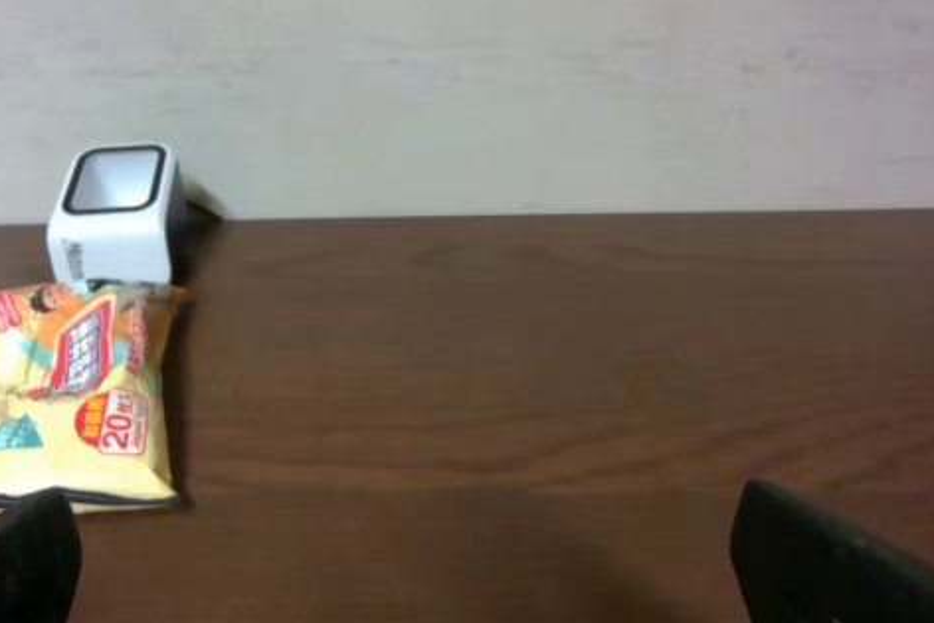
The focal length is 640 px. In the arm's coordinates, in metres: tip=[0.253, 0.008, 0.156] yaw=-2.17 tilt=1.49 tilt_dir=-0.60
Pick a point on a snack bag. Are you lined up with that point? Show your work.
Snack bag: at (56, 426)
Spot straight below the gripper: below the image
Error right in the image ~ -0.165 m
Error up in the image ~ 0.169 m
Image right, in the arm's axes = (cos(yaw), sin(yaw)) = (cos(-2.17), sin(-2.17)) = (-0.564, -0.826)
Image up, in the arm's axes = (-sin(yaw), cos(yaw)) = (0.826, -0.564)
Move = error right * image right + error up * image up = -0.165 * (-0.564, -0.826) + 0.169 * (0.826, -0.564) = (0.233, 0.041) m
Goal = tip + move = (0.253, 0.008) + (0.233, 0.041) = (0.486, 0.049) m
Length of the move = sqrt(0.233**2 + 0.041**2) = 0.237 m
Lined up (within 0.02 m)? 0.237 >= 0.02, so no
